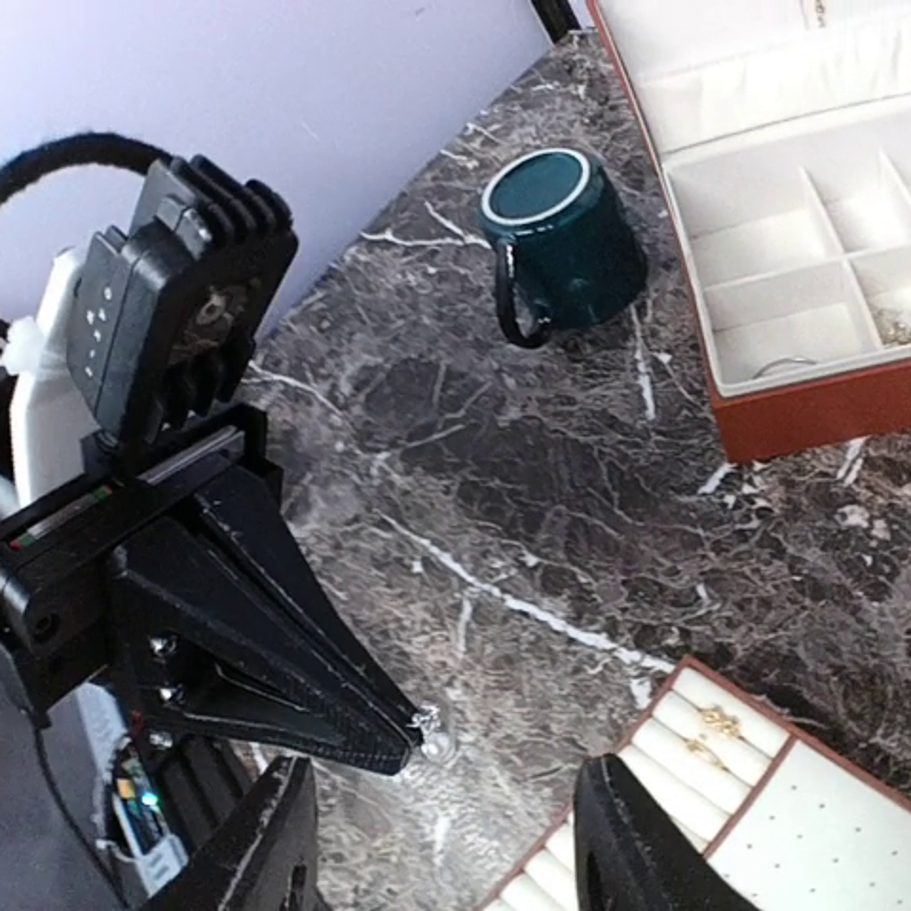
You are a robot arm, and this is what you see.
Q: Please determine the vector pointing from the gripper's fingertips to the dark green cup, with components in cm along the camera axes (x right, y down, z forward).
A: (7.0, -16.6, 25.9)
